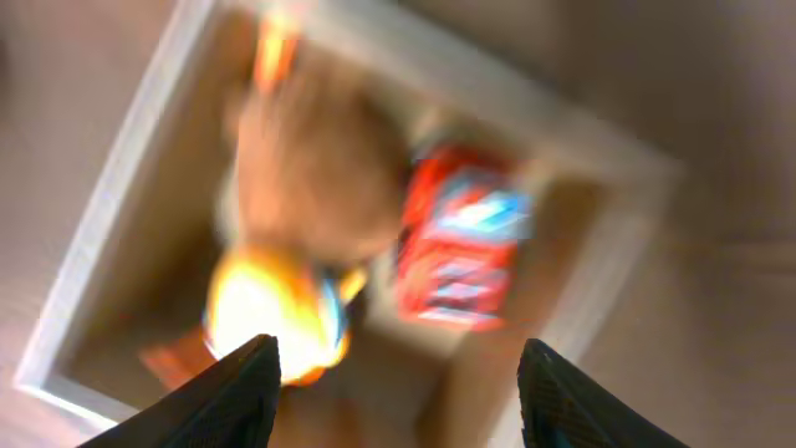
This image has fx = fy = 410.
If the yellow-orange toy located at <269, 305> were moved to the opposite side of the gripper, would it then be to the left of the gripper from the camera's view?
No
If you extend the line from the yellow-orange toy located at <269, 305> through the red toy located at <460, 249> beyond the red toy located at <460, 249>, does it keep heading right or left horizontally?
Right
